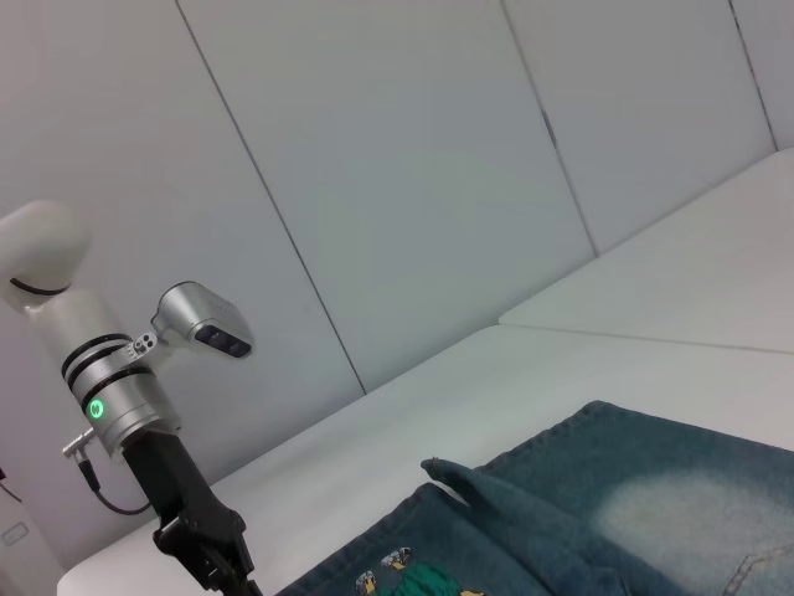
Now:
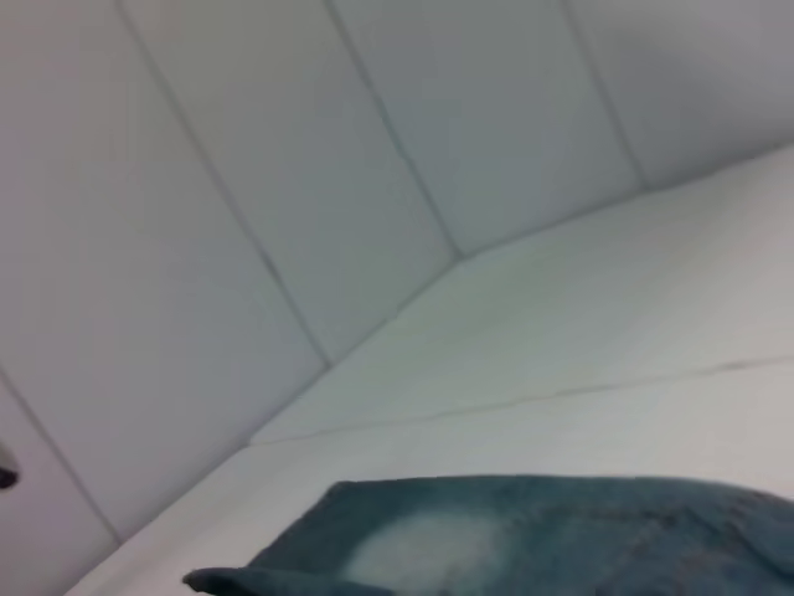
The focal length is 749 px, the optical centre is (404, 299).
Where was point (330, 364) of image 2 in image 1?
[598, 252]
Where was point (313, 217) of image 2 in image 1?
[610, 82]
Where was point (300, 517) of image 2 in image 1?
[549, 427]
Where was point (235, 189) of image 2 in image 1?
[529, 41]
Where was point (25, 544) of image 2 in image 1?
[282, 375]
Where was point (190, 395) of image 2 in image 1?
[448, 262]
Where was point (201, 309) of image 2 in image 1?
[472, 174]
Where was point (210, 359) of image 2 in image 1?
[473, 228]
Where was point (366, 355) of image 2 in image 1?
[642, 250]
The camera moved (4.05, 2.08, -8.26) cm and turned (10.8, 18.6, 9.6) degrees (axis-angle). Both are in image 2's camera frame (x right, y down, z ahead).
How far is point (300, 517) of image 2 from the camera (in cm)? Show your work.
In image 1: (549, 427)
Lens distortion: small
Corrected for the turn = (549, 427) rotated by (-10.8, -18.6, -9.6) degrees = (337, 570)
Shift in y = 570 − 517 = 53 px
Pixels from centre = 570 − 299 = 271 px
Depth = (focal length × move down − pixels from centre × move ahead) ÷ shift = (749 × 2.08 − 271 × (-8.26)) ÷ 53 = (1557.92 − (-2238.46)) ÷ 53 = 3796.38 ÷ 53 = 71.6 cm
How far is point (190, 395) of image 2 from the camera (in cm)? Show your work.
In image 1: (448, 262)
Lens distortion: small
Corrected for the turn = (448, 262) rotated by (-10.8, -18.6, -9.6) degrees = (205, 420)
Shift in y = 420 − 395 = 25 px
Pixels from centre = 420 − 299 = 121 px
Depth = (focal length × move down − pixels from centre × move ahead) ÷ shift = (749 × 2.08 − 121 × (-8.26)) ÷ 25 = (1557.92 − (-999.46)) ÷ 25 = 2557.38 ÷ 25 = 102.3 cm
